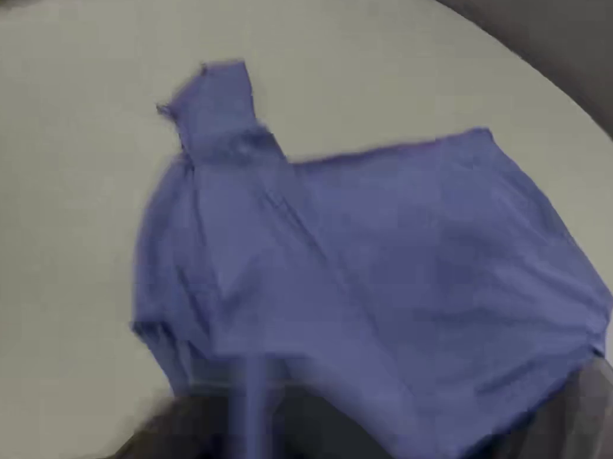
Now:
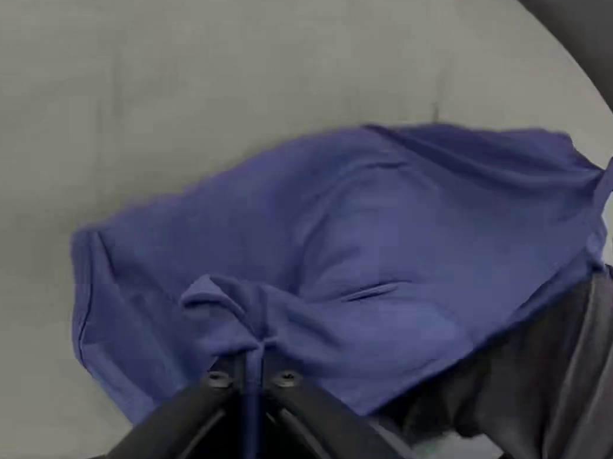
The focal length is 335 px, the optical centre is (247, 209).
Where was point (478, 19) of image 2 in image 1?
[482, 108]
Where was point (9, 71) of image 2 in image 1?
[87, 251]
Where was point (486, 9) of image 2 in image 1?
[489, 89]
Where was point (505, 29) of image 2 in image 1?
[509, 107]
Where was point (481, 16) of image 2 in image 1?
[485, 102]
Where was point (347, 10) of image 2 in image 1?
[363, 149]
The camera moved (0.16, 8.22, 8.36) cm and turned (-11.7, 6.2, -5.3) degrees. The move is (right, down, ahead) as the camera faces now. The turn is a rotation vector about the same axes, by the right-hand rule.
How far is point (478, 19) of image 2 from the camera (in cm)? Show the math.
Same point in image 1: (482, 108)
Lens distortion: too large to triangulate
Depth by eye ≈ 46.1 cm
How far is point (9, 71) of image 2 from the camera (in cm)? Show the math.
Same point in image 1: (87, 251)
Lens distortion: too large to triangulate
Depth by eye ≈ 23.0 cm
